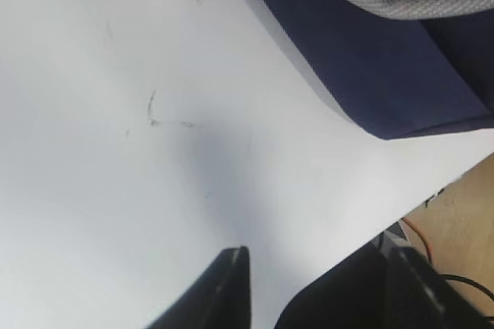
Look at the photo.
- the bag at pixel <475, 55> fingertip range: 5.0 in.
